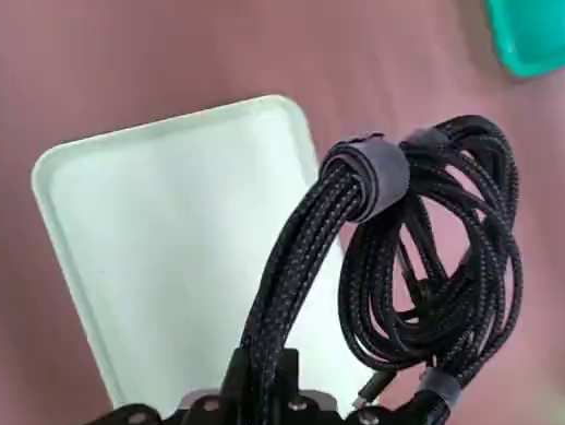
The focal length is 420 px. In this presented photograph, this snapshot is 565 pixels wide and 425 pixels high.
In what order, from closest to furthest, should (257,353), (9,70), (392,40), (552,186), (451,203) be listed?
(257,353) → (451,203) → (9,70) → (392,40) → (552,186)

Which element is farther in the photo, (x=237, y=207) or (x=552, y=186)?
(x=552, y=186)

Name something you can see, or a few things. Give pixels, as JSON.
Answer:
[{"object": "cables", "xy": [419, 249]}]

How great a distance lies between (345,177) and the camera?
0.137 m

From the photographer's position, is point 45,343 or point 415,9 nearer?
point 45,343

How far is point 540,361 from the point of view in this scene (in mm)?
515

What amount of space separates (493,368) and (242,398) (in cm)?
47.7

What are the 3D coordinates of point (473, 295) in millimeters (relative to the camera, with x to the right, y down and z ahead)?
(78, 34, 169)

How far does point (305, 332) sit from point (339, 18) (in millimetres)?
343

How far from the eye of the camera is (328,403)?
0.137 metres

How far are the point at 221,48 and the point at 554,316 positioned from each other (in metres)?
0.510

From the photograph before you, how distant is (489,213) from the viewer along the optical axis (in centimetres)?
16.1

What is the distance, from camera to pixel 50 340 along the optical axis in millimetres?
396

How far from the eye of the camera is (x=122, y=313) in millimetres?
412

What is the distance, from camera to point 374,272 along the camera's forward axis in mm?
161

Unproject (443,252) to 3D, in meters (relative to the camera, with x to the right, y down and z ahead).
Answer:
(0.176, 0.044, 0.457)

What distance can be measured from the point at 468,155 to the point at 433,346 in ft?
0.257

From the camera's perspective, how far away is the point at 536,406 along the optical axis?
20.22 inches
